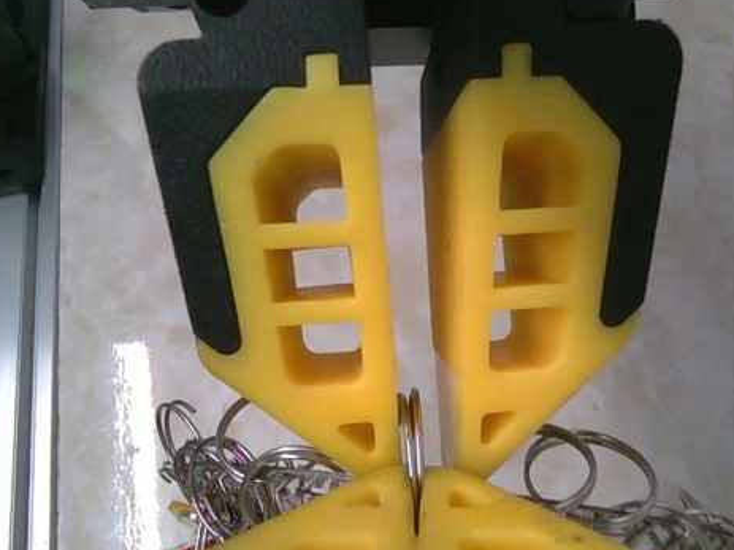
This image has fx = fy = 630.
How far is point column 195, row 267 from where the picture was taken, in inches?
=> 3.2 in
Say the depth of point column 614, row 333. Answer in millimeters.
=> 86 mm
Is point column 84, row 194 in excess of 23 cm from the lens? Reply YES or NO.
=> YES
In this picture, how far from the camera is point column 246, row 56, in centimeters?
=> 7.1 cm
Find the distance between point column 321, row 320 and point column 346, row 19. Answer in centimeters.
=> 3.7 cm
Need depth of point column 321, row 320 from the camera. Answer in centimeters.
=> 8.3 cm
